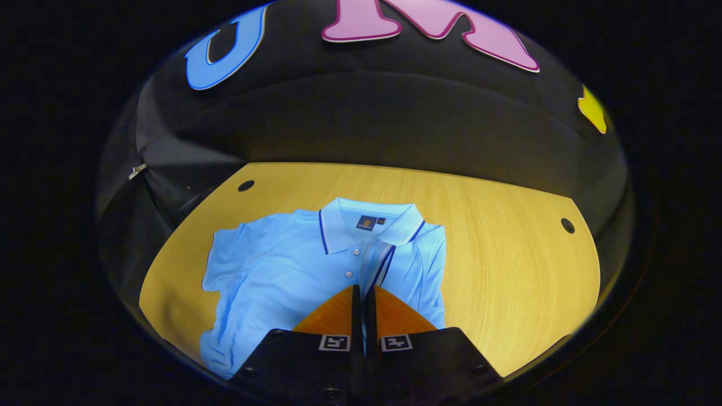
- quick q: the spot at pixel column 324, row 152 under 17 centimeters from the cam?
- no
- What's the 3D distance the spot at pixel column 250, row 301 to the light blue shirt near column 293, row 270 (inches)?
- about 3.4 inches
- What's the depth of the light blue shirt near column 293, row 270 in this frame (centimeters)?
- about 22.9 centimeters
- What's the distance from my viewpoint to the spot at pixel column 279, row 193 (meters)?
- about 0.379 meters
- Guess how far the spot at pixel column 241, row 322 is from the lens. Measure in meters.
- about 0.152 meters
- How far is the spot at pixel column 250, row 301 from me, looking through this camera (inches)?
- about 7.0 inches
